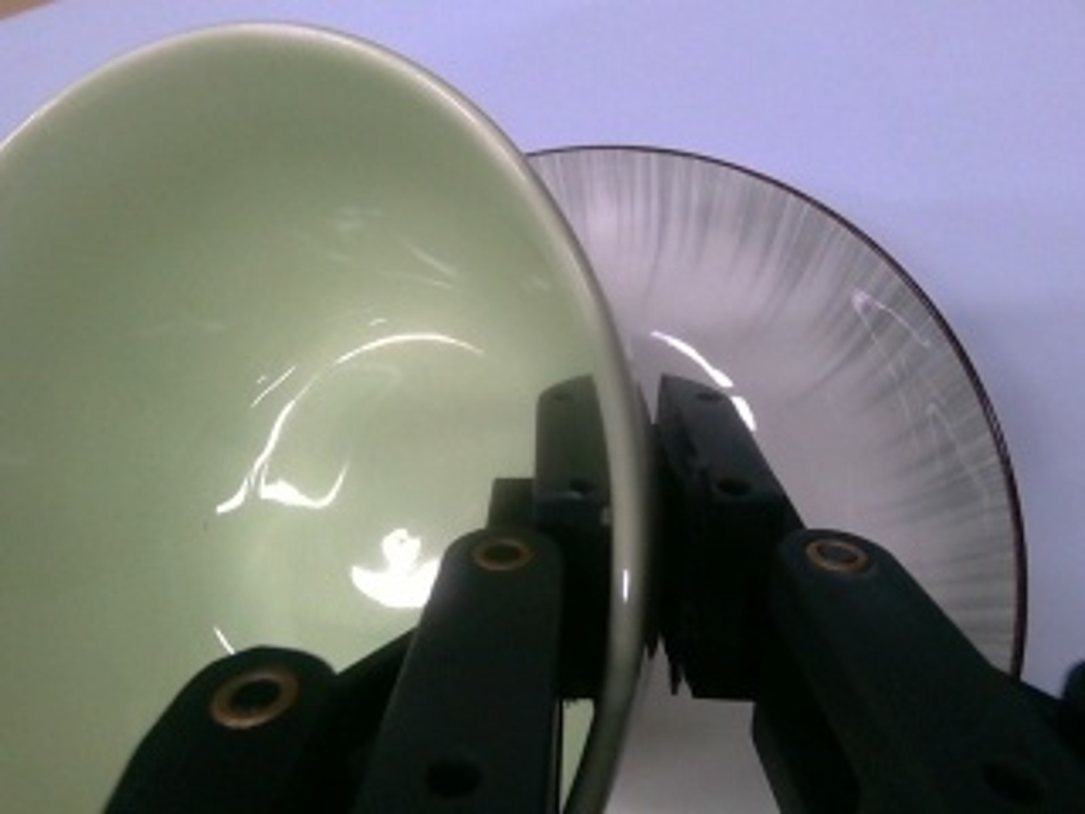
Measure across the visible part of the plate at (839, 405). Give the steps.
True span ≈ 12.9 cm
Edge pixels: (530, 157), (1015, 511)
Span in the image = √((1015 - 530)² + (511 - 157)²) = 600 px
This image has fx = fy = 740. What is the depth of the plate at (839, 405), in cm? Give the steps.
Distance = focal length × true span / span in the image = 740 × 12.9 / 600 = 15.9 cm
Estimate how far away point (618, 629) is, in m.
0.076
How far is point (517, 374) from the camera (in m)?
0.161
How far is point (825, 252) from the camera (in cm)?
15.0
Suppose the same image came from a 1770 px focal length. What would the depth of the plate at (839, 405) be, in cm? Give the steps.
Distance = focal length × true span / span in the image = 1770 × 12.9 / 600 = 38.1 cm
